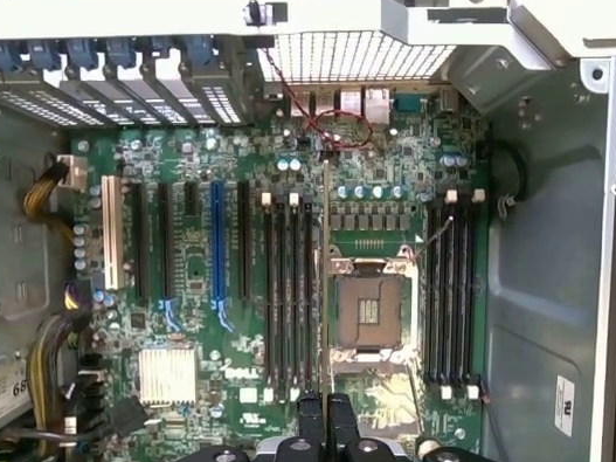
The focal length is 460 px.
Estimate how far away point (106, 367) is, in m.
0.370
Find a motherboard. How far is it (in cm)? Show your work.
Pixel: (264, 264)
Edges: (92, 303), (486, 267)
Span in pixels = sqrt((486 - 92)^2 + (303 - 267)^2) = 396 px
True span: about 30.7 cm
Distance from the camera = focal length * true span / span in pixels = 460 * 30.7 / 396 = 35.7 cm
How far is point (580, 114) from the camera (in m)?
0.223
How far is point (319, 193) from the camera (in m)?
0.352
